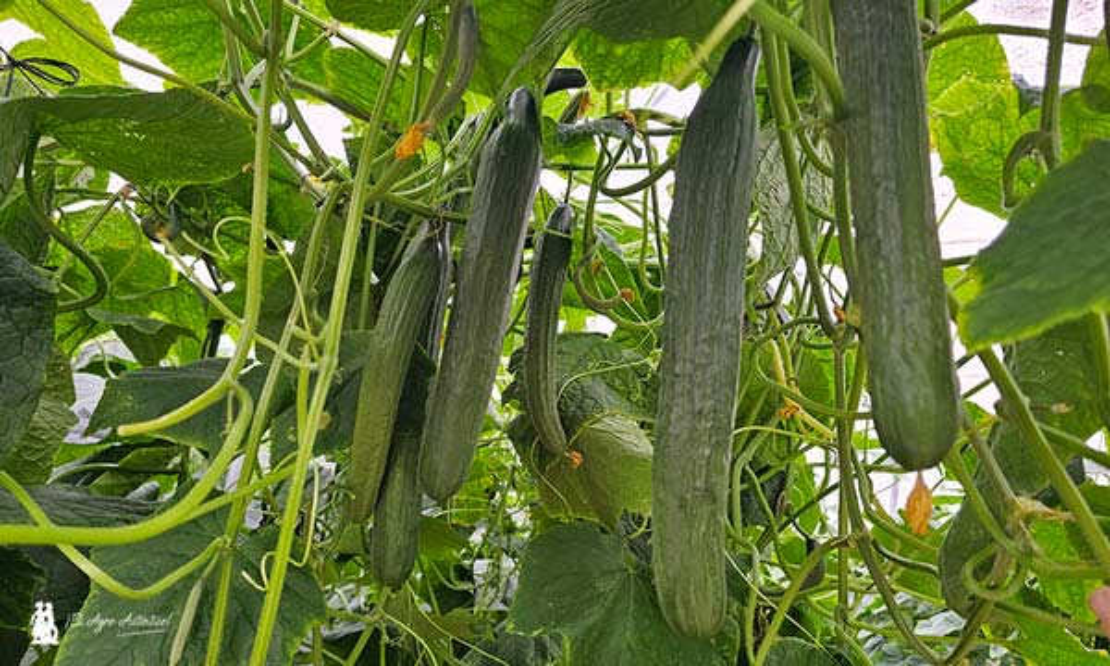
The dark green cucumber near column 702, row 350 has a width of 39 mm.
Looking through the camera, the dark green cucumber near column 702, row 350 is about 932 mm away.
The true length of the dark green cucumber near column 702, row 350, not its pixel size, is 325 mm.
